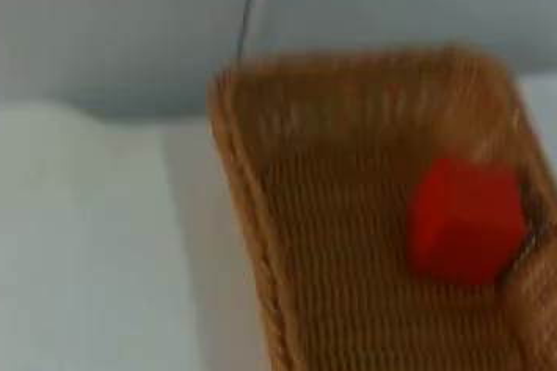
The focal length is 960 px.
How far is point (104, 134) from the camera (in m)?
0.622
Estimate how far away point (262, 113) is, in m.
0.612
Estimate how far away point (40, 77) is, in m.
0.617
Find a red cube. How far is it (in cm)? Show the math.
Location: (465, 216)
Edge pixels: (458, 282), (475, 166)
Apparent span = sqrt((475 - 458)**2 + (282 - 166)**2) = 117 px
Real span ~ 6.9 cm
Depth = focal length * real span / apparent span = 960 * 6.9 / 117 = 56.6 cm
